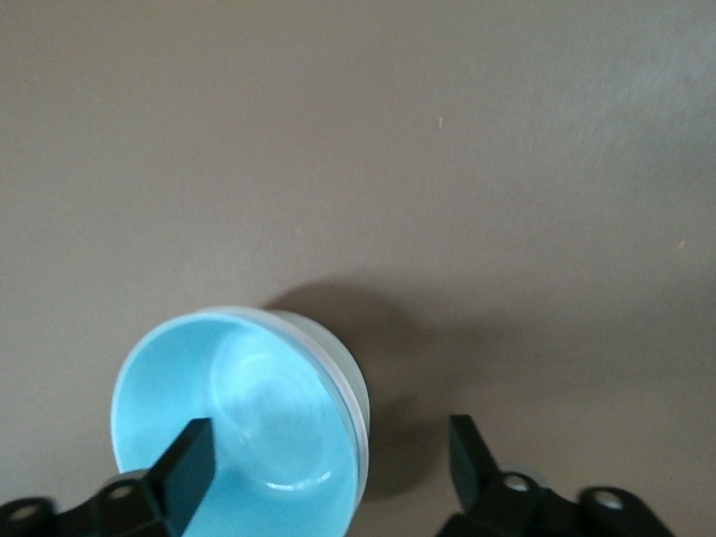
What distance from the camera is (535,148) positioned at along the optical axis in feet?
0.62

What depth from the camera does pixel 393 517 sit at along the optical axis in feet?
0.73

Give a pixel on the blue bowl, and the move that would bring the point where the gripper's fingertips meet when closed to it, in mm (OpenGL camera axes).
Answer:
[241, 430], offset (-48, -19, -50)

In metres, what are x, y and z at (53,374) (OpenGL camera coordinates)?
(-0.199, -0.067, -0.278)

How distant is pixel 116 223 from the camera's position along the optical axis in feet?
0.83

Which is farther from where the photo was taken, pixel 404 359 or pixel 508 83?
pixel 404 359

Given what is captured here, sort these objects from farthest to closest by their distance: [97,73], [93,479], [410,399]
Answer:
[93,479], [97,73], [410,399]

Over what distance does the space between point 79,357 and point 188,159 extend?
0.15m

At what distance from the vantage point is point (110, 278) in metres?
0.26

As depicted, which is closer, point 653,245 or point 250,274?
point 653,245

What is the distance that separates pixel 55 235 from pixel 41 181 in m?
0.03

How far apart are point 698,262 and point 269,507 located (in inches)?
8.54

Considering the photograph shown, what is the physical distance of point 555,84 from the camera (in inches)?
7.23

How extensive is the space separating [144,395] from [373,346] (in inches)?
4.20

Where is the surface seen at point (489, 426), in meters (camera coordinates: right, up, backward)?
(0.062, -0.075, -0.207)

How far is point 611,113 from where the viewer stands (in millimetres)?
179

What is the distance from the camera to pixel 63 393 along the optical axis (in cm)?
27.7

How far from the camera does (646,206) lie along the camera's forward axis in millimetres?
179
